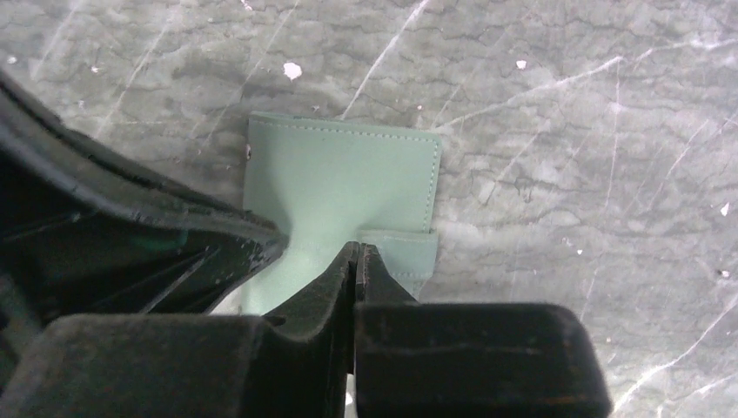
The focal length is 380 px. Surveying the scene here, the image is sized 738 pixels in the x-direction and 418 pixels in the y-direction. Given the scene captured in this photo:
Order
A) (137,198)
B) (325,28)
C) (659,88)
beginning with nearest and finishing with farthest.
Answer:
(137,198), (325,28), (659,88)

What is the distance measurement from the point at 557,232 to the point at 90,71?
21.4 centimetres

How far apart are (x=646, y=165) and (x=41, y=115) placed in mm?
227

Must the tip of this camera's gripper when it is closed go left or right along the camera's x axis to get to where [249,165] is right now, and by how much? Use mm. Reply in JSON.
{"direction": "left", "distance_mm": 48}

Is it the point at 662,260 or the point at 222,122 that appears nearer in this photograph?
the point at 222,122

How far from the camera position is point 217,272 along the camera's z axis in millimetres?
130

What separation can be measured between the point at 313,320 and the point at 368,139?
0.327ft

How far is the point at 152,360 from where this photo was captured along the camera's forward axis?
0.031 metres

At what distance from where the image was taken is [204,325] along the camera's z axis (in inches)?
1.31

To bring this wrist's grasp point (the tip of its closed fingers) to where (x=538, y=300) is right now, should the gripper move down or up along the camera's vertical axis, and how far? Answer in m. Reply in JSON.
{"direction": "down", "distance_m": 0.029}

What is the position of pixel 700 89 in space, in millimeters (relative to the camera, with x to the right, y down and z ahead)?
(152, -55, 175)

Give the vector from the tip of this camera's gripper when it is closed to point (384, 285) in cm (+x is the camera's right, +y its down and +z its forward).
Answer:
(0.8, 0.2, -5.0)

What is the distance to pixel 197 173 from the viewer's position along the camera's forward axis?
0.523ft

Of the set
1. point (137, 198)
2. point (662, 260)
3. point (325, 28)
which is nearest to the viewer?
point (137, 198)

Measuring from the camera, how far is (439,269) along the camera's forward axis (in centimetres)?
18.1

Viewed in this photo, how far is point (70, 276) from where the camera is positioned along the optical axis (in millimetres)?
90

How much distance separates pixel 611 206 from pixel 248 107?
17.5cm

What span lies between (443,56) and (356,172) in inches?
2.42

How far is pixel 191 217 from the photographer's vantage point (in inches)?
4.10

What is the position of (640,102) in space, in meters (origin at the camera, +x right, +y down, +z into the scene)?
(0.123, -0.048, 0.173)

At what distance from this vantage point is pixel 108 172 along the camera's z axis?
0.090 m

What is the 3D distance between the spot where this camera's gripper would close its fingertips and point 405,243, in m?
0.028

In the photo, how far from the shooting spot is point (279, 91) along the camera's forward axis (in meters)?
0.155

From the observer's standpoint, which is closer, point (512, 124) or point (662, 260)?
point (512, 124)

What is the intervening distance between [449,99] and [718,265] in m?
0.173

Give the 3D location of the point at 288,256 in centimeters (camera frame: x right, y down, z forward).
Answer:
(-3.9, 2.2, 16.9)

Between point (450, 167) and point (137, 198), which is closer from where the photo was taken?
point (137, 198)
